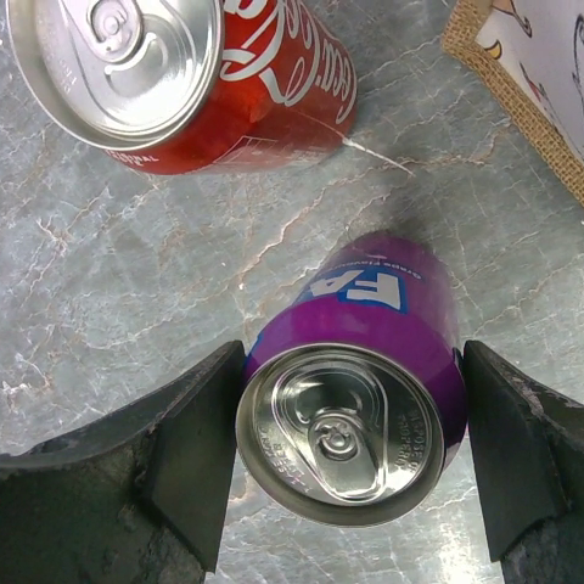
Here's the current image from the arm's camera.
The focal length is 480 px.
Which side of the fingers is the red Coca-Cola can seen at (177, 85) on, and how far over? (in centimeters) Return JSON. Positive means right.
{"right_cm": -3.9}
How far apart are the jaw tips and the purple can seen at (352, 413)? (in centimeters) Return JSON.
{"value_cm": 3.8}
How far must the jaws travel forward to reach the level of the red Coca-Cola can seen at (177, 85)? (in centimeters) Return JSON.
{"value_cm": 2.2}
